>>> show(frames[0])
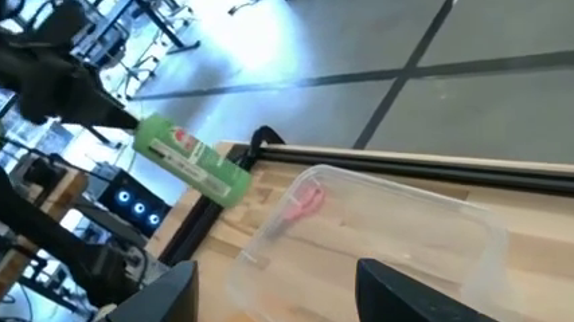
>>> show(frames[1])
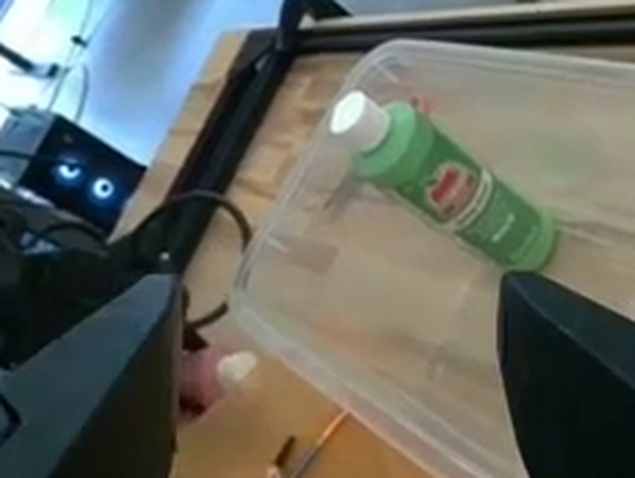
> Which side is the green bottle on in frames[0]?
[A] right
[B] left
[B] left
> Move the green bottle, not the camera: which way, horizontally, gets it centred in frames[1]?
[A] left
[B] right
[A] left
